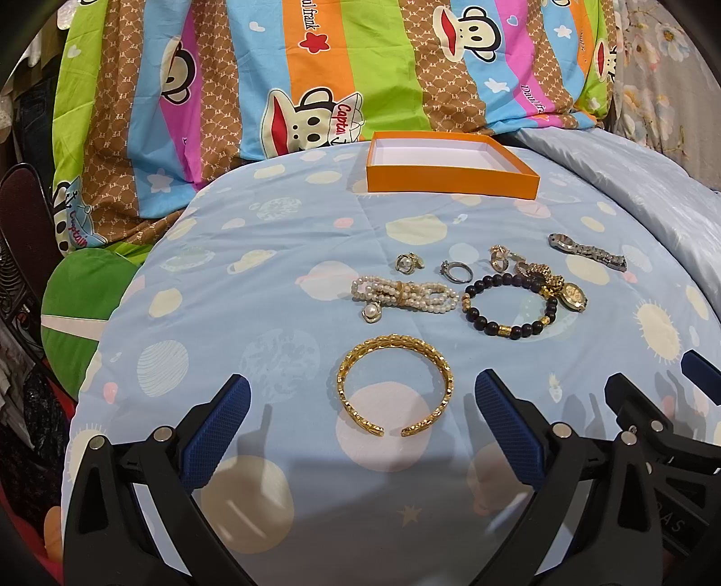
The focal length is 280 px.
Q: In this picture, how far from the camera is the orange box at x=451, y=177, in inches?
A: Looks like 10.8 in.
Q: Say how far the orange box at x=451, y=177 is from the striped sheet at x=252, y=80. Report lengths in inches.
A: Somewhere around 18.6 in.
Q: How far does the point at x=144, y=422 sit from the bedspread at x=279, y=289, in inches?
A: Approximately 5.5 in.
Q: whats closer to the camera the point at x=307, y=123 or the bedspread at x=279, y=289
A: The bedspread at x=279, y=289, it seems.
Q: The striped sheet at x=252, y=80 or the point at x=144, y=422, farther from camera?
A: I'd go with the striped sheet at x=252, y=80.
